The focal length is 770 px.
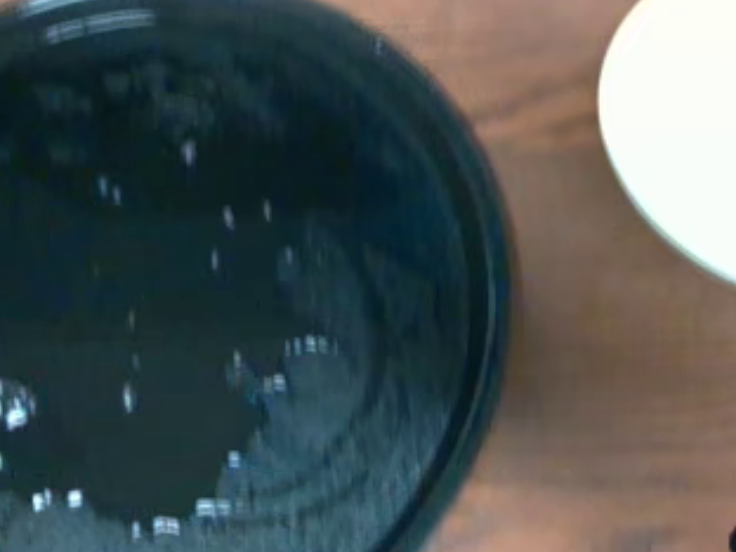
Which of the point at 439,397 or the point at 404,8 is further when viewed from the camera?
the point at 404,8

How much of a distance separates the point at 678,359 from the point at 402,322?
0.386 ft

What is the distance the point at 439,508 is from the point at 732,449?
0.121 metres

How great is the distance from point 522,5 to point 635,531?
0.874 ft

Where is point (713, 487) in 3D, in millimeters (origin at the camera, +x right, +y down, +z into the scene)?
(137, 84, 306)

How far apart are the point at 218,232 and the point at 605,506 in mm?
205

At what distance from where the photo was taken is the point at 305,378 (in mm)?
327

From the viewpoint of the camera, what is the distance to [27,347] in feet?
1.111

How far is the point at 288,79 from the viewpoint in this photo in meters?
0.384

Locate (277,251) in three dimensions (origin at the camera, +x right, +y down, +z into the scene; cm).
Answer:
(-4.2, -1.1, 35.1)

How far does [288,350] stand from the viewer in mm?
332

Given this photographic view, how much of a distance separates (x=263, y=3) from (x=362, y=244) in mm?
143

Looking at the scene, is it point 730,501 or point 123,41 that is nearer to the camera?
point 730,501

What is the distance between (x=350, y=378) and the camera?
0.326m

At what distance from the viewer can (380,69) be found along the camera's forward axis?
1.233 feet

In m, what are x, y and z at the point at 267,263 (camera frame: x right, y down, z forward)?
(-0.046, -0.006, 0.348)

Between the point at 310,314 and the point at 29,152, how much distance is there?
0.170 metres

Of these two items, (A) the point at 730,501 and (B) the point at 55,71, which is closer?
(A) the point at 730,501

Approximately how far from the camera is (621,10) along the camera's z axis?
40.4cm

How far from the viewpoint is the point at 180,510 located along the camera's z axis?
30.6 cm

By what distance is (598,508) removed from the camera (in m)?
0.304
